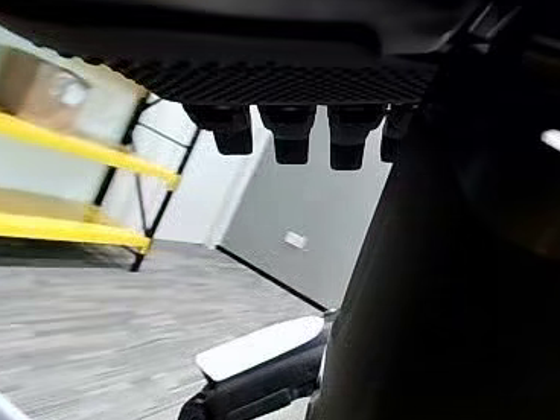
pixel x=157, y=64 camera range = 2.9 inches.
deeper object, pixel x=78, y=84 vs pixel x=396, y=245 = Pixel x=78, y=84.
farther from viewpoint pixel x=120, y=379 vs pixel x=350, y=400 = Pixel x=120, y=379.
